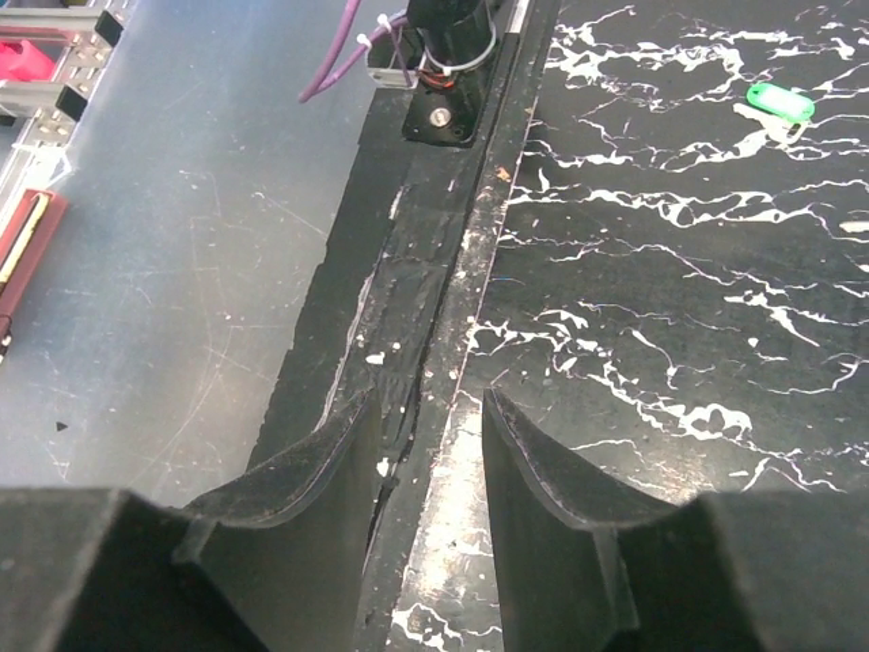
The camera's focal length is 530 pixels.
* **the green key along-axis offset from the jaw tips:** 31.2 cm
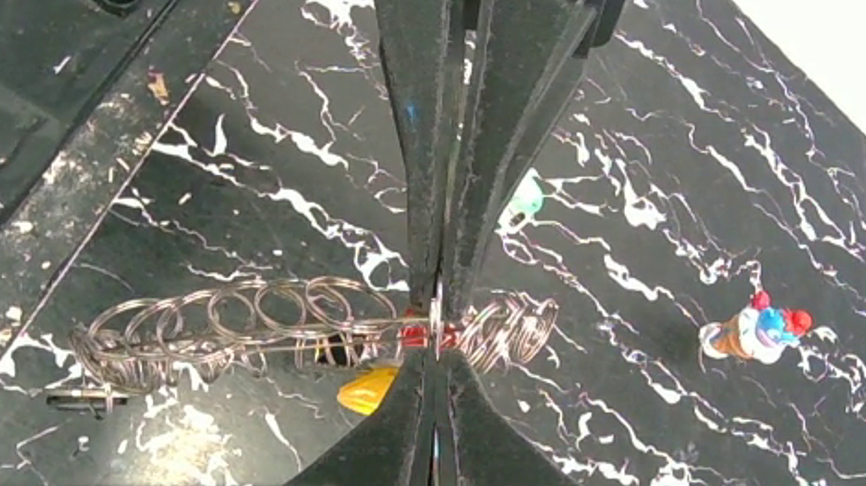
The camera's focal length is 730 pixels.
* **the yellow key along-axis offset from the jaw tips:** 11.9 cm
